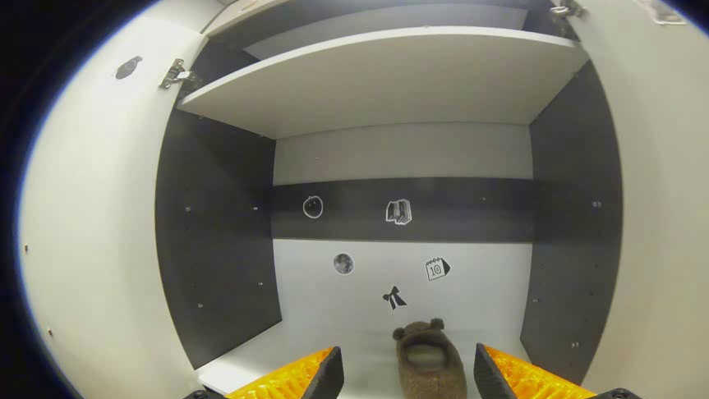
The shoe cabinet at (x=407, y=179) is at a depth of 44.7 cm.
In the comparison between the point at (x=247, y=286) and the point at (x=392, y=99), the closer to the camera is the point at (x=392, y=99).
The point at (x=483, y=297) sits 37.5 cm from the camera.
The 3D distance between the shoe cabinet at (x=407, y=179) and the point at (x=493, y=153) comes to 16.0 cm.
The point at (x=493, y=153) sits 39.8 cm from the camera.
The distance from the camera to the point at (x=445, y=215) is 41.8 cm.
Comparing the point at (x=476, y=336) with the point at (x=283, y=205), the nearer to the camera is the point at (x=476, y=336).
